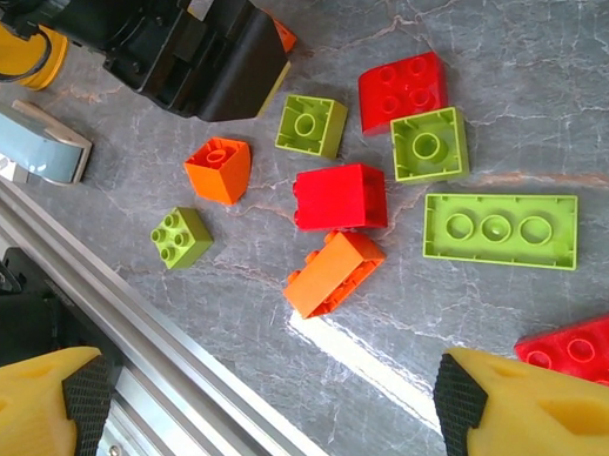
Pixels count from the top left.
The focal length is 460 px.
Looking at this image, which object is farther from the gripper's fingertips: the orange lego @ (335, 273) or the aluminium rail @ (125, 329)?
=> aluminium rail
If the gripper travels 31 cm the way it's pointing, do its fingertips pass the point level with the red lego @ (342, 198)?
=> Yes
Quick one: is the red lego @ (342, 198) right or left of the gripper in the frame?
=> right
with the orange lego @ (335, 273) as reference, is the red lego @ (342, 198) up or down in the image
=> up
